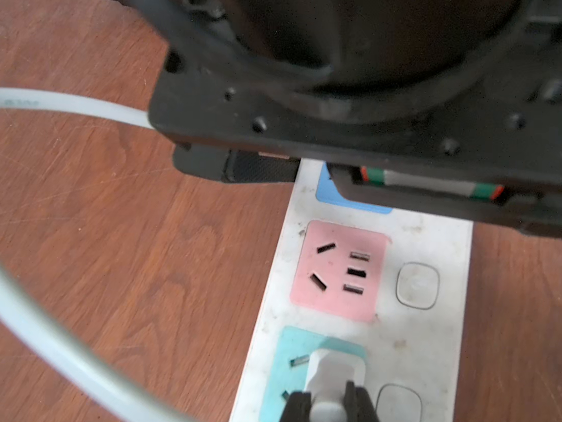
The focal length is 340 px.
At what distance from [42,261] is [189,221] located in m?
0.092

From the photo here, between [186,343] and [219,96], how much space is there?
0.133 meters

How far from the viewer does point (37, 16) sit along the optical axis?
322mm

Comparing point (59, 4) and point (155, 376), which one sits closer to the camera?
point (155, 376)

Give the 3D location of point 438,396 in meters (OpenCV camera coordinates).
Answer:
(0.055, 0.060, 0.110)

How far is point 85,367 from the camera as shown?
0.168ft

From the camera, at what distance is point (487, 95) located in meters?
0.061

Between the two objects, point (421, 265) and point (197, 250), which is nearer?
point (421, 265)

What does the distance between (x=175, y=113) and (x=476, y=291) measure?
0.139m

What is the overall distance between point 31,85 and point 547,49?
0.333m

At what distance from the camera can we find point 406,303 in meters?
0.122

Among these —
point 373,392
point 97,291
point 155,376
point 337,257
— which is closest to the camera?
point 373,392

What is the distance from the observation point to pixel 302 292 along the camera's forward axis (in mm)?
136

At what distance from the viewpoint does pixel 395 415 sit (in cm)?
11.2

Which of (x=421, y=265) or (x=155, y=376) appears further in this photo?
(x=155, y=376)

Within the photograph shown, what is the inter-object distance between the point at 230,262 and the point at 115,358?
0.234 ft

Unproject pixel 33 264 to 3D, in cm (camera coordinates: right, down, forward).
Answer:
(-14.2, 3.0, 22.4)

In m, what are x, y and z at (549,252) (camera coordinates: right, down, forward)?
(0.123, 0.018, 0.139)

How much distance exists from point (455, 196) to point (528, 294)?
104 millimetres

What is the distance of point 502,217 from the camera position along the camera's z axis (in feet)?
0.225

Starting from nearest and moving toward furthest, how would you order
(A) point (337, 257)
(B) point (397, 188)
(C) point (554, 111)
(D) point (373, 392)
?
1. (C) point (554, 111)
2. (B) point (397, 188)
3. (D) point (373, 392)
4. (A) point (337, 257)

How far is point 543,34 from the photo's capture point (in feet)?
0.203

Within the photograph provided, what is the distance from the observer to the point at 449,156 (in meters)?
0.060
